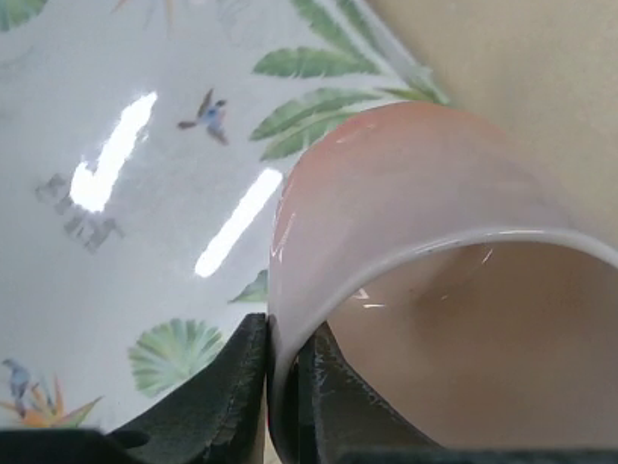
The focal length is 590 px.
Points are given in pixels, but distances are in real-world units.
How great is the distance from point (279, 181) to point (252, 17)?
3.78 inches

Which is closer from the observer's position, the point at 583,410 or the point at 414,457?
the point at 414,457

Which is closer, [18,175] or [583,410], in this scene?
[583,410]

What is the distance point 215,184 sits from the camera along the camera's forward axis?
1.189 ft

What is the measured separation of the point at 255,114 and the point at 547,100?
0.568 ft

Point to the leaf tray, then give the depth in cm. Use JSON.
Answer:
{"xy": [55, 131], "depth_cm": 36.0}

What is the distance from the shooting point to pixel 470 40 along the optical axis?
0.338 metres

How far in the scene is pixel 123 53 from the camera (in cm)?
34.7

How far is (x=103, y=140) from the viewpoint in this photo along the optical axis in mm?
360

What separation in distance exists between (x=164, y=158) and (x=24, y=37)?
0.107m

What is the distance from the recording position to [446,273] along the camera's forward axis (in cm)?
21.2

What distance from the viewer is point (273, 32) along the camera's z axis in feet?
1.112

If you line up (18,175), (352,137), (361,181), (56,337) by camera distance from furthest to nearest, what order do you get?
(56,337) > (18,175) > (352,137) > (361,181)

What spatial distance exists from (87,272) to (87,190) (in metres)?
0.054

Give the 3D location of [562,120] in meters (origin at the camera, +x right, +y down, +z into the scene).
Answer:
(0.151, -0.066, 0.346)

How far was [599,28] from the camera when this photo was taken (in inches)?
13.05

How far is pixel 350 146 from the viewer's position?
0.160 meters

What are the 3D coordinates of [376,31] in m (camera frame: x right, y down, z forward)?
(0.038, -0.113, 0.329)

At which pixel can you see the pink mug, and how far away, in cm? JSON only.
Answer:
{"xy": [433, 237], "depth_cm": 10.4}
